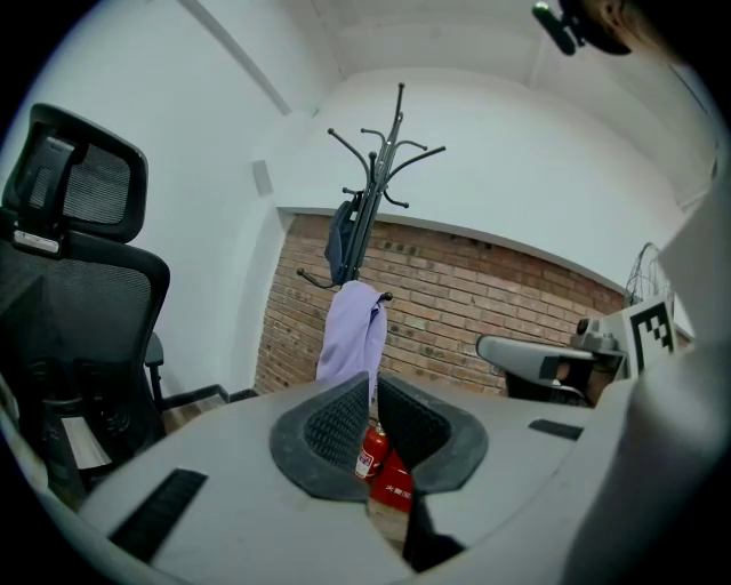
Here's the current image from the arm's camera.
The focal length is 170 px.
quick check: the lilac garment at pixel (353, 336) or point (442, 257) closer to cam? The lilac garment at pixel (353, 336) is the nearer one.
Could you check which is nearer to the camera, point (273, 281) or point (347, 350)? I'd say point (347, 350).
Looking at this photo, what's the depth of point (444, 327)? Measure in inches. Estimated at 30.1 inches.
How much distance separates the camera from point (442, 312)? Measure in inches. 30.5 inches, roughly.
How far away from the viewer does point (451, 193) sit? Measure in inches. Somewhere near 26.7 inches.
